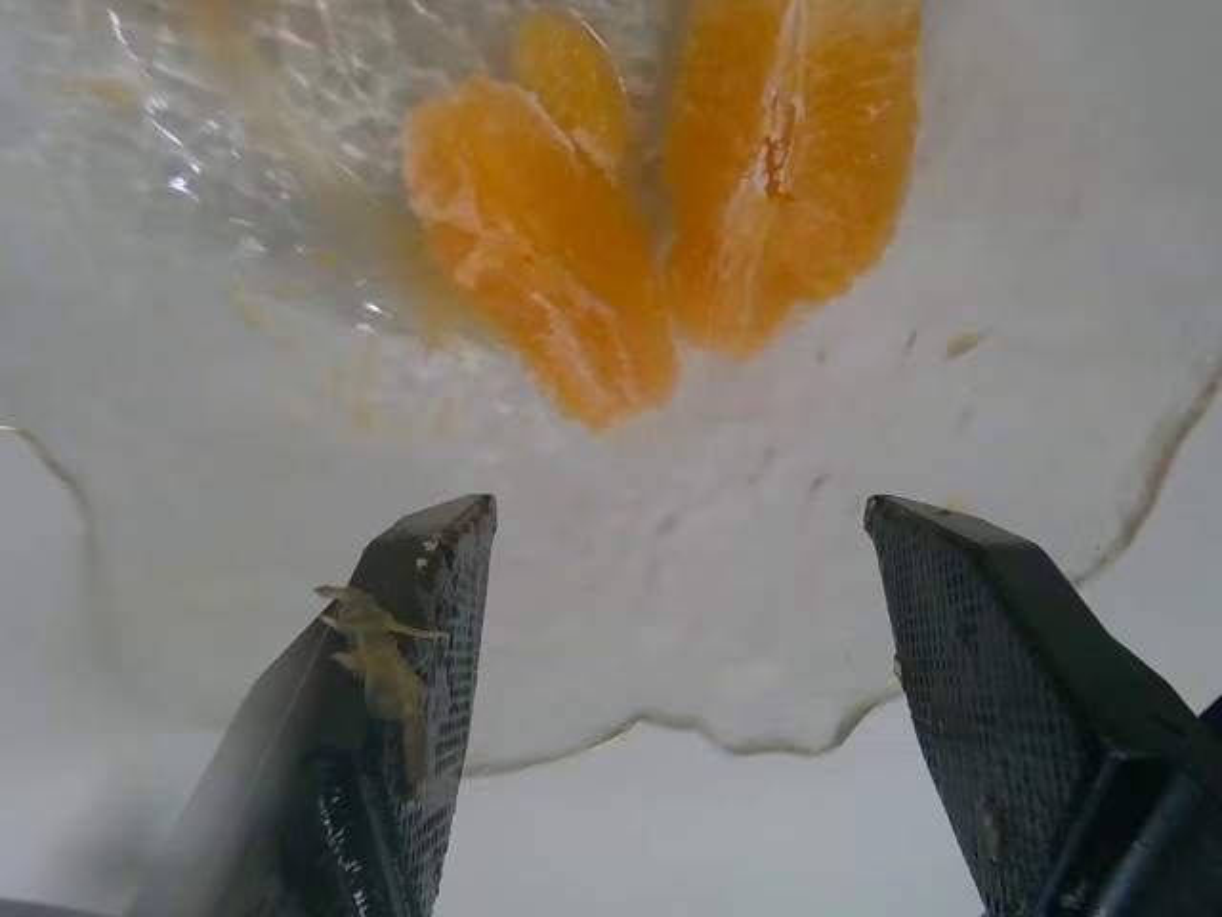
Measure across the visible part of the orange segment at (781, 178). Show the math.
True span ≈ 3.7 cm
Opposite edges: (667, 178), (907, 178)
Apparent span = 907 − 667 = 240 px
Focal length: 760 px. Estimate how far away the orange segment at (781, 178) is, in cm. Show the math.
Distance from the camera = focal length × true span ÷ apparent span = 760 × 3.7 ÷ 240 = 11.7 cm
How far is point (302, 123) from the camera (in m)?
0.124
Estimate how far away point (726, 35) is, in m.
0.108
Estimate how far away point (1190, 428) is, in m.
0.166
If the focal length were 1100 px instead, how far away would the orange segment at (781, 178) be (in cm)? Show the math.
Distance from the camera = focal length × true span ÷ apparent span = 1100 × 3.7 ÷ 240 = 17.0 cm
